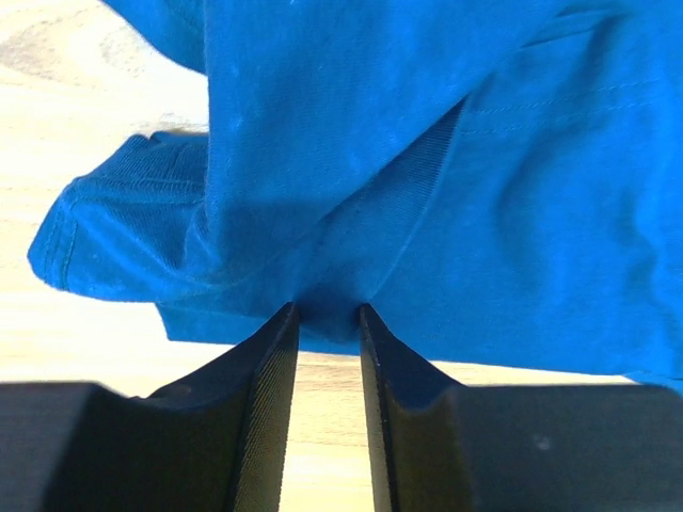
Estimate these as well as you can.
Which one is more in the foreground, the navy cloth at (448, 192) or the surface at (460, 372)?
Answer:
The navy cloth at (448, 192)
Which one is more in the foreground, the surface at (327, 466) or the surface at (213, 237)?
Answer:
The surface at (213, 237)
Which one is more in the foreground, the surface at (227, 317) or the surface at (146, 164)?
Answer:
The surface at (146, 164)
Depth reading at the surface at (180, 301)? Report lengths in inches. No need to be exact.
Answer:
Around 6 inches
Depth reading at the surface at (174, 93)? Report lengths in inches. No need to be exact.
Answer:
Around 5 inches
Please give distance of the surface at (180, 301) from the navy cloth at (448, 192). Report lengths in inches. No need to be exact.
Answer:
Around 4 inches
